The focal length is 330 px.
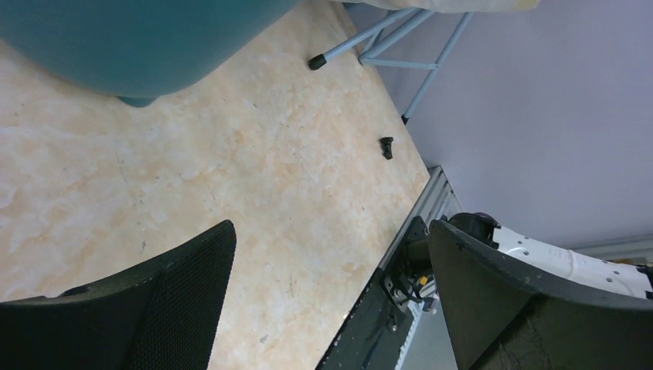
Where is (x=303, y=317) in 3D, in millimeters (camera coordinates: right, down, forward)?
(-34, 160, 399)

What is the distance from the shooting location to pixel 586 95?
60.9 cm

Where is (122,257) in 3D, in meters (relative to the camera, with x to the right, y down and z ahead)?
(-0.176, 0.060, 0.277)

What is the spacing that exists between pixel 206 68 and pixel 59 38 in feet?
0.32

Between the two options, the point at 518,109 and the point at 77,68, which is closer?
the point at 77,68

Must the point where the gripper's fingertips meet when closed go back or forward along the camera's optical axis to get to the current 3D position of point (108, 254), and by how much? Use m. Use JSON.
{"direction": "forward", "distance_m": 0.122}

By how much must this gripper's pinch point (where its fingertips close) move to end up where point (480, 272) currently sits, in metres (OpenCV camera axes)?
(0.043, 0.006, -0.054)

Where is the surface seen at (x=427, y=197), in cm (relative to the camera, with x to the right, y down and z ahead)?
(20.9, 2.8, 72.8)

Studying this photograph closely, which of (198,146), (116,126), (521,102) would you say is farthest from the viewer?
(521,102)

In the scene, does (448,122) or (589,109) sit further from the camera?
(448,122)

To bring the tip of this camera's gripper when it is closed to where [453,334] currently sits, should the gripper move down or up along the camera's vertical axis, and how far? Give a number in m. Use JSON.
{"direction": "down", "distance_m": 0.033}

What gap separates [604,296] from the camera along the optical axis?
0.222ft

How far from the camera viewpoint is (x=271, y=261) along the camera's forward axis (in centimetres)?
38.8

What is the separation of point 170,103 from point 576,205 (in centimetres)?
80.7

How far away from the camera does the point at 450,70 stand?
27.45 inches

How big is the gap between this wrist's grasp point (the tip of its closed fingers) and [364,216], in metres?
0.40

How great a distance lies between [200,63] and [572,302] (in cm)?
27.8

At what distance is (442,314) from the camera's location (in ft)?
2.07

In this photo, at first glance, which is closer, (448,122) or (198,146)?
(198,146)

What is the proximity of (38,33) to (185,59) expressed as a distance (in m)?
0.09

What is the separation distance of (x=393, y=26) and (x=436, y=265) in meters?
0.62

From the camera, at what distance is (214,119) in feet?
1.25

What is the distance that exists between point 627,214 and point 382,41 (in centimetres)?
61.9

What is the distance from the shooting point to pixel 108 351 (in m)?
0.07

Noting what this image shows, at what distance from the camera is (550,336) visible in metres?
0.07

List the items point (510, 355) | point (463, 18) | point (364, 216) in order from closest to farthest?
point (510, 355) < point (364, 216) < point (463, 18)

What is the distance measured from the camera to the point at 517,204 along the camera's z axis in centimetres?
78.2
